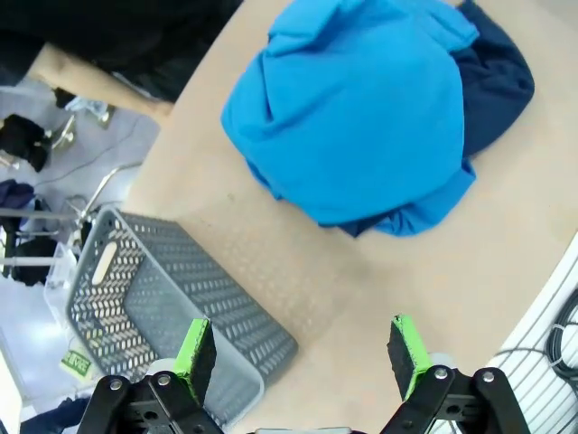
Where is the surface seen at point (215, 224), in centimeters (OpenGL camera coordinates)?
(-10.7, -0.9, -46.2)

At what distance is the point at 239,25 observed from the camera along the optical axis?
1.525ft

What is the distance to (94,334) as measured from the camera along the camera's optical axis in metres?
0.430

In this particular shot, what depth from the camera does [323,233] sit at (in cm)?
40.4

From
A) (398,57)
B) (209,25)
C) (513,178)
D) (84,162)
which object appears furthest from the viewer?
(84,162)

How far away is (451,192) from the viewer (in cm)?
32.6

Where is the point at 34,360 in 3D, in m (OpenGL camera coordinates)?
(-2.567, -1.428, -2.335)

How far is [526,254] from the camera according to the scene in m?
0.311

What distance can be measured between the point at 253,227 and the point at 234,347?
0.588 feet

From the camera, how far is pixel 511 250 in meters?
0.319

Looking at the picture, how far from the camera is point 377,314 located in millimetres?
374

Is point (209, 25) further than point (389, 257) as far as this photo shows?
Yes

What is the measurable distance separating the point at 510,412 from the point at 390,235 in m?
0.315

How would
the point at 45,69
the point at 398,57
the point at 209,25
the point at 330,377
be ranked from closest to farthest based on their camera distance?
the point at 398,57, the point at 330,377, the point at 45,69, the point at 209,25

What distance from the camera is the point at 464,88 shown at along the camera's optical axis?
294 millimetres

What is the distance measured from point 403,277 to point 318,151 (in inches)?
7.20

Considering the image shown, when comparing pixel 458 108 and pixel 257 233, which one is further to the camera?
pixel 257 233

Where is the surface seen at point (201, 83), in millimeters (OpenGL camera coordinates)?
(-142, 216, -485)

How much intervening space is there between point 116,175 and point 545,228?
2017mm

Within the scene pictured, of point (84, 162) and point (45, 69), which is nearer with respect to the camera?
point (45, 69)

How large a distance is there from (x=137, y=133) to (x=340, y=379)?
70.17 inches

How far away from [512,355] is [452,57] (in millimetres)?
461

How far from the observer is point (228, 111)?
1.139 feet
